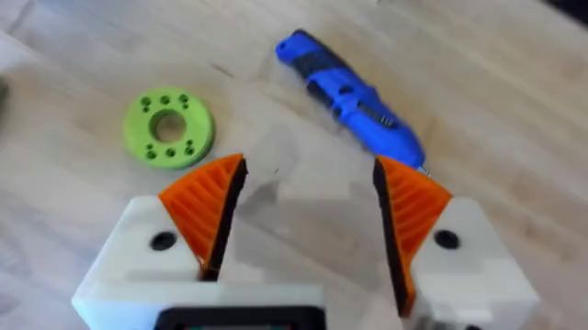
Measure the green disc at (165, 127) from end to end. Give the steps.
Real size ≈ 9.0 cm
Endpoints: (124, 127), (213, 127)
Size in pixels = 213 - 124 = 89 px
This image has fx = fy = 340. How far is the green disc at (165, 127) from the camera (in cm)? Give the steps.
Depth = focal length × real size / size in pixels = 340 × 9.0 / 89 = 34.4 cm
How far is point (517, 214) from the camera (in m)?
0.400
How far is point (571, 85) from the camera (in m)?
0.436
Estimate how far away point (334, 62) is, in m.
0.364
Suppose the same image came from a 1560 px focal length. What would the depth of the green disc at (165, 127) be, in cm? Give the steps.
Depth = focal length × real size / size in pixels = 1560 × 9.0 / 89 = 157.8 cm
